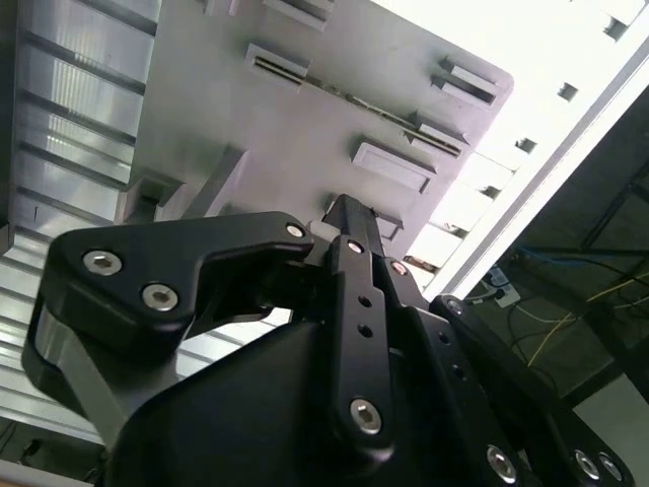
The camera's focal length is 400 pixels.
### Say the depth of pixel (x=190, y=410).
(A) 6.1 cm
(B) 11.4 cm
(A)

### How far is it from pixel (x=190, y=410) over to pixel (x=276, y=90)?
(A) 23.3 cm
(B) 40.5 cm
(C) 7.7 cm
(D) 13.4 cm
(A)

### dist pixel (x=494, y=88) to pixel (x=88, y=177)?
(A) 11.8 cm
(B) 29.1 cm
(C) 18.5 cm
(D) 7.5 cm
(B)

